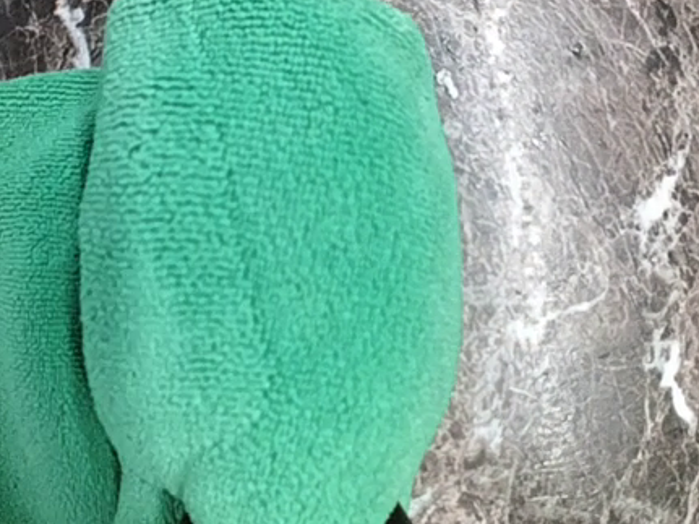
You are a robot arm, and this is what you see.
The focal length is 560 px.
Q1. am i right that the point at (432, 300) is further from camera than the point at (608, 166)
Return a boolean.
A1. False

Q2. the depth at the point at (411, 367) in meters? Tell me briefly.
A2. It's about 0.076 m away.

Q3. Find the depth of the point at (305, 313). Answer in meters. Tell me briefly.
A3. I'd say 0.071 m.

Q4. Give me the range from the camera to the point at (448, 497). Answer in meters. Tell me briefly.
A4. 0.127 m or so.

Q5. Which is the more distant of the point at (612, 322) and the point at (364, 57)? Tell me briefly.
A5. Probably the point at (612, 322).

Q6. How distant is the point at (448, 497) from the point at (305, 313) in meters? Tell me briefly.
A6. It's about 0.081 m.

